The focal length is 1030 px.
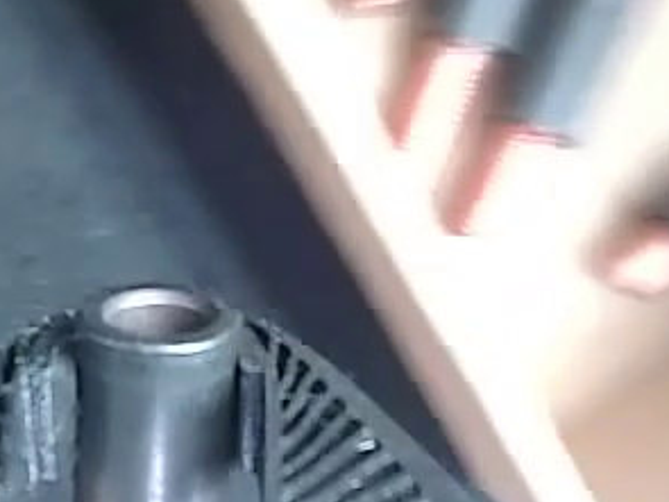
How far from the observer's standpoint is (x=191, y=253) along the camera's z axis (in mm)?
205

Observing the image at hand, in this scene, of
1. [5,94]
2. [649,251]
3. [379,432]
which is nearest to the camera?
[379,432]

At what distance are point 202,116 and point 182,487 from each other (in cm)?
9.8

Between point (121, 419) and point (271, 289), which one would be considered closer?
point (121, 419)

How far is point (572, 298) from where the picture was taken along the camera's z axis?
0.783ft

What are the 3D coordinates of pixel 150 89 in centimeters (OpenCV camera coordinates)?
(-3.5, -3.1, 19.6)

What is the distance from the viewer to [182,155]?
20.1cm

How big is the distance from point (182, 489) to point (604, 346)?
0.481ft

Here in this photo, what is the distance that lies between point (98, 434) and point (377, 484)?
0.034m

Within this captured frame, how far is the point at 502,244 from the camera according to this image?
0.753ft

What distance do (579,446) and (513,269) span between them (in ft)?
0.140

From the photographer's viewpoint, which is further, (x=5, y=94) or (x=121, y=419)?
(x=5, y=94)

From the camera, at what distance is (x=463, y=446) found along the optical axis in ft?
0.742

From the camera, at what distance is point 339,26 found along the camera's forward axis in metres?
0.206

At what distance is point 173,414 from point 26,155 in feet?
0.299

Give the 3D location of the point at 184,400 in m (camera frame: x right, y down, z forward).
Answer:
(-0.017, 0.017, 0.115)

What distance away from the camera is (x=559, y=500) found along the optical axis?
0.205m

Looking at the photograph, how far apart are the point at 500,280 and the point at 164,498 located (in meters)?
0.126

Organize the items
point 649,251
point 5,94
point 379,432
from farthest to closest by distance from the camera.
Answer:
1. point 649,251
2. point 5,94
3. point 379,432

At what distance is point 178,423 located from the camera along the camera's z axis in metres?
0.116

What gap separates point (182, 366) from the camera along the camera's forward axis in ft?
0.374

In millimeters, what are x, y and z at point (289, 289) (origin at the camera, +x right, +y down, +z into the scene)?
(-9, 8, 214)

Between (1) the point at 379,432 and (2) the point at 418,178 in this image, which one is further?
(2) the point at 418,178
